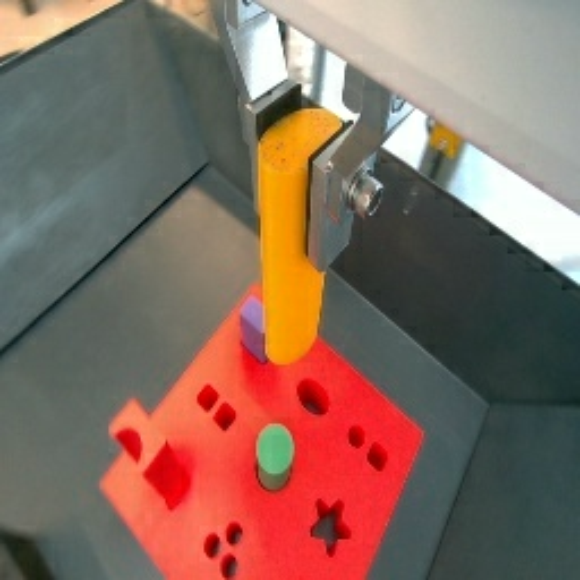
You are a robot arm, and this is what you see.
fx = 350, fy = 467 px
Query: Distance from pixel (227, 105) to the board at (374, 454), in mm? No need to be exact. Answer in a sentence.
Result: They're about 403 mm apart.
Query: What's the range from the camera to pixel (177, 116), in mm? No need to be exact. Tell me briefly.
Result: About 562 mm from the camera.
